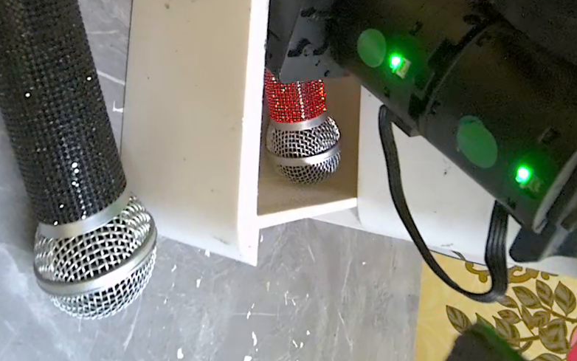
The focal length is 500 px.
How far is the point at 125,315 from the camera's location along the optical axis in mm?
269

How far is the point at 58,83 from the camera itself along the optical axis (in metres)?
0.171

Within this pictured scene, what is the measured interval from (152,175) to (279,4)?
0.100m

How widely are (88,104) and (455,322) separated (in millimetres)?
737

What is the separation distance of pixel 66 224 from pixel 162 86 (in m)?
0.078

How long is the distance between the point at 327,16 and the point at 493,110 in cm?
7.7

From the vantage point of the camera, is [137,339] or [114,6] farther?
[137,339]

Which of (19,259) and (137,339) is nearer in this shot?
(19,259)

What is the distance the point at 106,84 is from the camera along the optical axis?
23.4 cm

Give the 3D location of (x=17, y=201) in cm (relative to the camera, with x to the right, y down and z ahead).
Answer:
(-11.6, 0.9, 20.1)

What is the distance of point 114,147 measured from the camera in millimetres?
198

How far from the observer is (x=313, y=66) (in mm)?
230

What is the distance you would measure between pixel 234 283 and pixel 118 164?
0.176 m

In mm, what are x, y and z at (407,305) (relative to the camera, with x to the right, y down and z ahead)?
(147, 143, 733)

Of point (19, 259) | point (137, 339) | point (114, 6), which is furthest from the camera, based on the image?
point (137, 339)

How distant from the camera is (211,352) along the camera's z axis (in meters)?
0.345

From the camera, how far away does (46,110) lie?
0.561ft

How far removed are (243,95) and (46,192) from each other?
0.285ft

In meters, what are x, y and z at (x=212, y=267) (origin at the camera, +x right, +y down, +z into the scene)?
(-0.052, 0.050, 0.333)

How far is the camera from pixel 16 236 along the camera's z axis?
204mm

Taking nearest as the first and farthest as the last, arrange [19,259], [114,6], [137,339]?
[19,259] → [114,6] → [137,339]

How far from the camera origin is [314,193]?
306mm

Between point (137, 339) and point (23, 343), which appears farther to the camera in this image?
point (137, 339)
